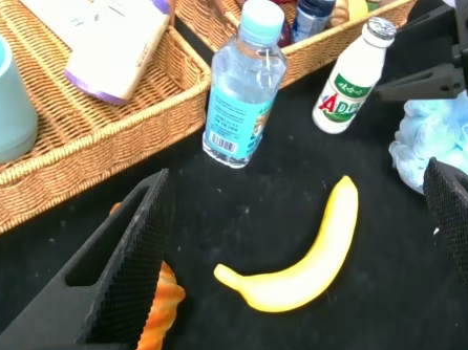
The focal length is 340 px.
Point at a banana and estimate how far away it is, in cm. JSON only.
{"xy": [279, 291], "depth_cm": 29.4}
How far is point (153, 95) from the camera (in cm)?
39.4
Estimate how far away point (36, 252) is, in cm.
28.7
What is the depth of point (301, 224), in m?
0.364
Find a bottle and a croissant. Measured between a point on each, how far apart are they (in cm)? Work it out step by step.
Bottle: at (249, 64), depth ≈ 27.5 cm
Croissant: at (169, 294), depth ≈ 26.3 cm
Offset across the image ≈ 19.4 cm
Depth offset = 27.5 − 26.3 = 1.2 cm
Straight-line distance = √(offset across the image² + depth offset²) = √(19.4² + 1.2²) = 19.4 cm
